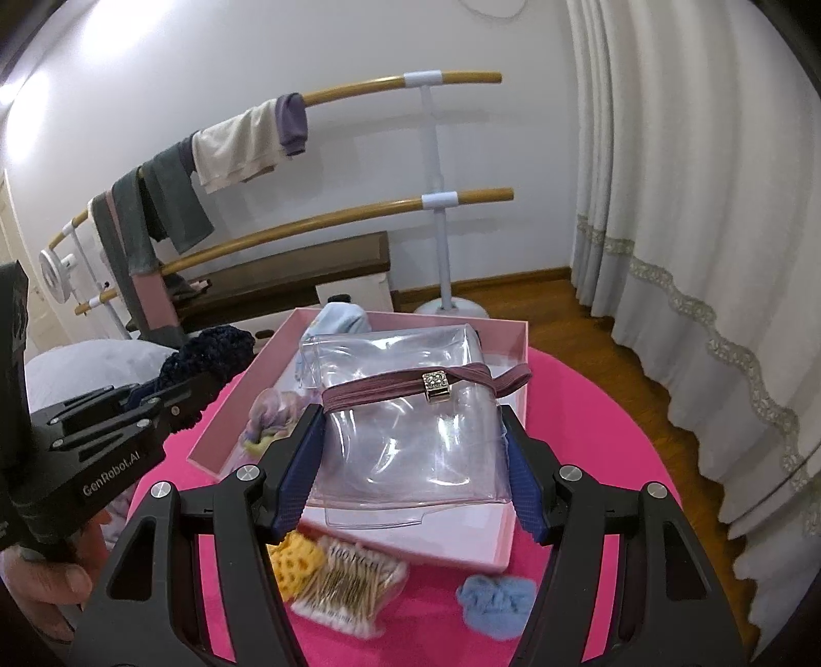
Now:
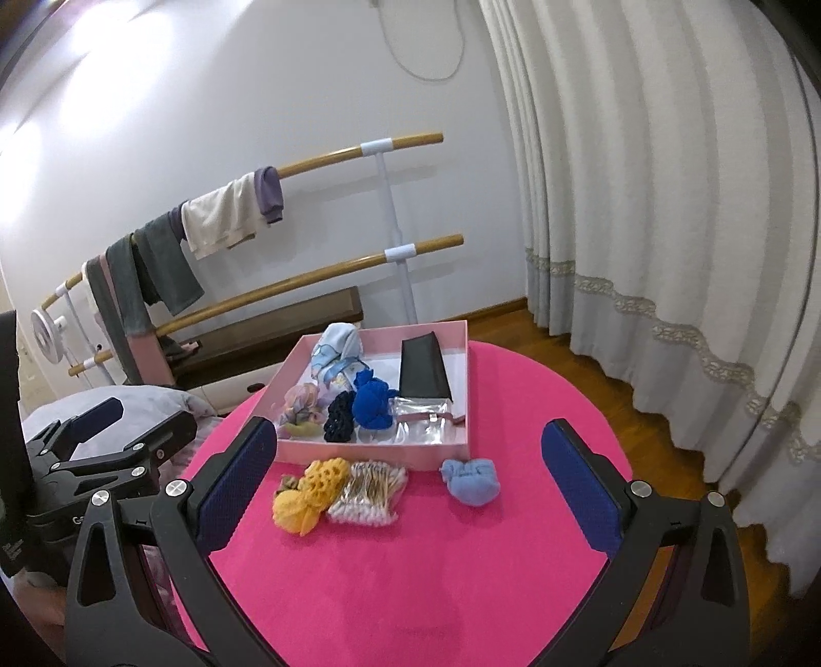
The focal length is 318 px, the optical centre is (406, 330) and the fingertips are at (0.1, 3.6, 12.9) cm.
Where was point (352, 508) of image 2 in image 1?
[323, 615]
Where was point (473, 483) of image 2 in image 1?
[502, 622]
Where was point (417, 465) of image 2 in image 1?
[426, 561]
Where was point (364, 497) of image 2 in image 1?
[341, 606]
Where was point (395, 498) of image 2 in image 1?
[386, 599]
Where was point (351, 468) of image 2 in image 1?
[327, 556]
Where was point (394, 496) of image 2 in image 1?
[385, 597]
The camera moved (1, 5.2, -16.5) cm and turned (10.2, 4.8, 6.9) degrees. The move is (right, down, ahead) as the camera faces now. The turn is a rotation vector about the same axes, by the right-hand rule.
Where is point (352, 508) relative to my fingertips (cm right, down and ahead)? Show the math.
Match in image 1: (323, 615)
Lens distortion: too large to triangulate
Depth by eye ≈ 26.8 cm
Right of the camera ≈ -5.2 cm
Down from the camera ≈ 17.1 cm
Offset = (right, down, depth) - fingertips = (-5.2, 17.1, 26.8) - (0.1, 3.6, 12.9) = (-5.3, 13.5, 13.9) cm
Would closing now pinch that exact spot? no
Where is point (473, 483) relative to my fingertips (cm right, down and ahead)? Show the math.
Match in image 1: (502, 622)
Lens distortion: too large to triangulate
Depth by eye ≈ 26.0 cm
Right of the camera ≈ 6.1 cm
Down from the camera ≈ 13.9 cm
Offset = (right, down, depth) - fingertips = (6.1, 13.9, 26.0) - (0.1, 3.6, 12.9) = (6.0, 10.3, 13.1) cm
Would closing now pinch that exact spot? no
